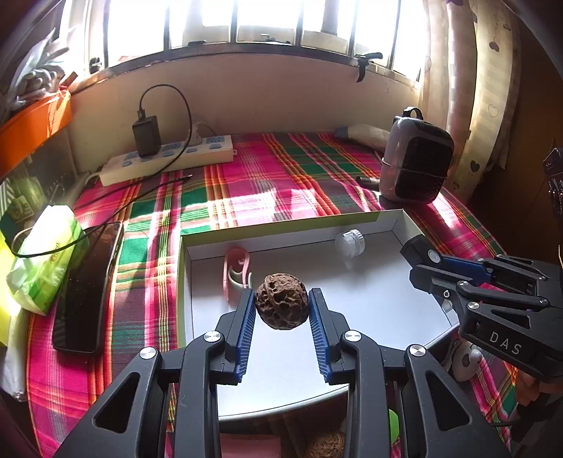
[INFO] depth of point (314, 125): 47.1 cm
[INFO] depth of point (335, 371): 6.3 cm
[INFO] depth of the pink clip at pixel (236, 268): 17.9 cm
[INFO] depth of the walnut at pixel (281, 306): 10.3 cm
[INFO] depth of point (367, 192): 30.3 cm
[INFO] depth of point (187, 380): 5.3 cm
